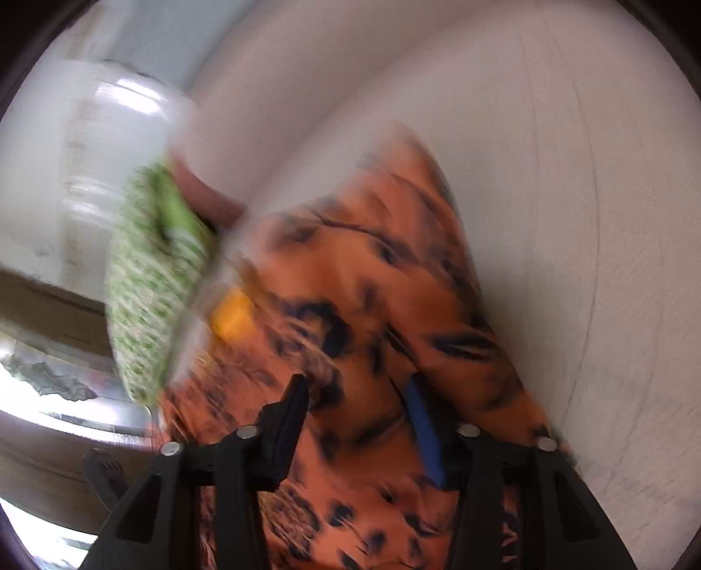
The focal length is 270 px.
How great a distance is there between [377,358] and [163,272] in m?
0.400

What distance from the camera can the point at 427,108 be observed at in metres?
0.194

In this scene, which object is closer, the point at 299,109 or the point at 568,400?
the point at 568,400

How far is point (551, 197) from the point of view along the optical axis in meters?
0.108

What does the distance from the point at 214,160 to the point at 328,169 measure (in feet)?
0.689

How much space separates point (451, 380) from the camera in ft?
0.345

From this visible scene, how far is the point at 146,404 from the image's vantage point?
0.520 metres

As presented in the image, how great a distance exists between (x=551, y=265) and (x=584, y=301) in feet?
0.080

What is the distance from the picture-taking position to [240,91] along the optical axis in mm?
263

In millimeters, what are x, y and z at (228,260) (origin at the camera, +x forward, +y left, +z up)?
(410, 213, 81)

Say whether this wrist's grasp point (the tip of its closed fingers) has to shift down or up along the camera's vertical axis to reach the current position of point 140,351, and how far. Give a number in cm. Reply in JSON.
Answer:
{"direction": "down", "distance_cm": 5.1}

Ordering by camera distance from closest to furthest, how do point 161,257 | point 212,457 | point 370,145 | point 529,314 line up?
point 212,457, point 529,314, point 370,145, point 161,257

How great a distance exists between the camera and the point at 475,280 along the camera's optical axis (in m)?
0.130

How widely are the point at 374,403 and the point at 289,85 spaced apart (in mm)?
379

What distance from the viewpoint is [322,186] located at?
10.65 inches

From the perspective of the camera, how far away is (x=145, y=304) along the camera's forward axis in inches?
14.59

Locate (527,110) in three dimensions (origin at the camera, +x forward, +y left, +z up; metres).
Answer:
(0.124, -0.124, 0.143)

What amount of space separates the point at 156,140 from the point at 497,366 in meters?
0.829

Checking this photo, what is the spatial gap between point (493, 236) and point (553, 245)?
0.115ft

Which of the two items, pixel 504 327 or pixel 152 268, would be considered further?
pixel 152 268

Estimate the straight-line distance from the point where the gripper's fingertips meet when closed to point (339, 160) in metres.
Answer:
0.243

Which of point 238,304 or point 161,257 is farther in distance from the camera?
point 161,257

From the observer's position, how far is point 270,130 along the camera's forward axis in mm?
305

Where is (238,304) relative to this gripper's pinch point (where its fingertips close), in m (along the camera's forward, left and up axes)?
(0.145, 0.129, 0.042)

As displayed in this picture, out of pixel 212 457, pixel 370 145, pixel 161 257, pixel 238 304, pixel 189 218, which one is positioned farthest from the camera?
pixel 189 218

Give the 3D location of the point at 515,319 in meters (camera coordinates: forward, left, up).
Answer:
(0.112, -0.076, -0.005)

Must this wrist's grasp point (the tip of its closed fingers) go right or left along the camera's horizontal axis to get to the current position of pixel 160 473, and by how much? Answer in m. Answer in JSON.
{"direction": "left", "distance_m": 0.056}
